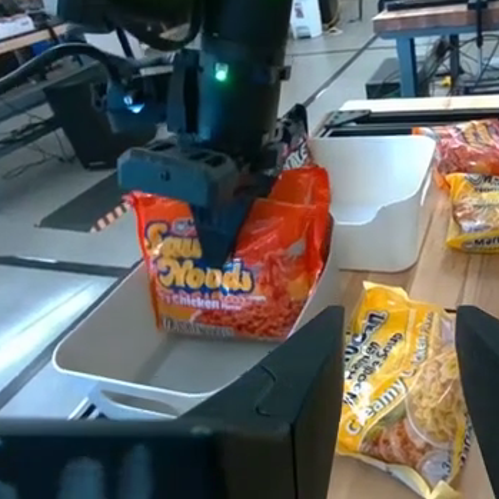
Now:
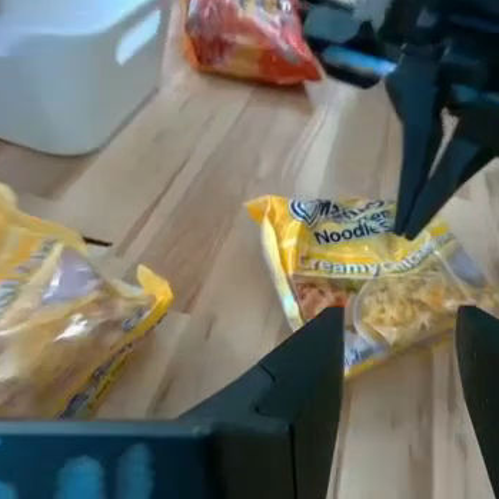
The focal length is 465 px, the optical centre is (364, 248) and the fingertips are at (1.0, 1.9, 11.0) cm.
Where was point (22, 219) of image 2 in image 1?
[413, 304]
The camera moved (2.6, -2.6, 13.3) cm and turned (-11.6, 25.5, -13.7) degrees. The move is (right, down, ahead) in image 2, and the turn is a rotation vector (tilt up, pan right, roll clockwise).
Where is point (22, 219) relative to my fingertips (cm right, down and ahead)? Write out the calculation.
In image 1: (413, 304)
Lens distortion: small
Without the rotation = (413, 304) rotated by (11.6, -25.5, 13.7) degrees = (197, 194)
Parallax in x = 197 - 22 = 175 px
Pixels from centre = 197 - 364 = -167 px
Depth = (focal length * move right - pixels from centre * move ahead) / parallax = (465 * 2.6 - (-167) * 13.3) / 175 = (1209 - (-2221.1)) / 175 = 3430.1 / 175 = 19.6 cm
Right of the camera ~ -14.6 cm
Down from the camera ~ -1.2 cm
Offset = (right, down, depth) - fingertips = (-14.6, -1.2, 19.6) - (1.0, 1.9, 11.0) = (-15.6, -3.1, 8.6) cm
Is that point where the fingertips would close? no
